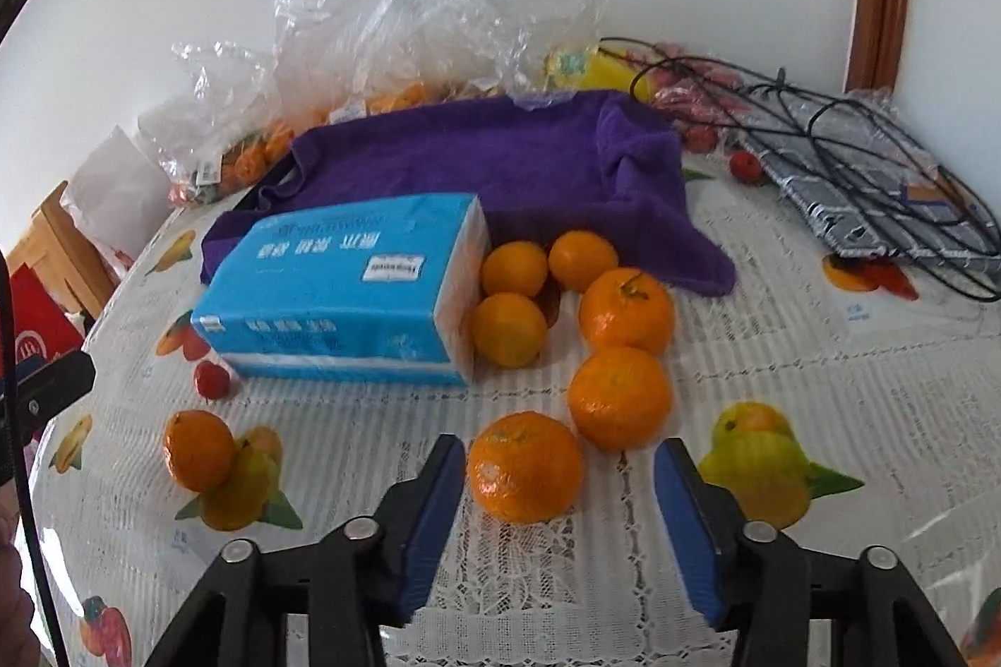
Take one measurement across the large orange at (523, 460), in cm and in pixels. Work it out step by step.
Actual span ≈ 4.0 cm
Opposite edges: (517, 413), (532, 522)
Span in the image = √((532 − 517)² + (522 − 413)²) = 110 px
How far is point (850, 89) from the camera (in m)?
0.45
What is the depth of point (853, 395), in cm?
17.9
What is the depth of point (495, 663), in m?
0.12
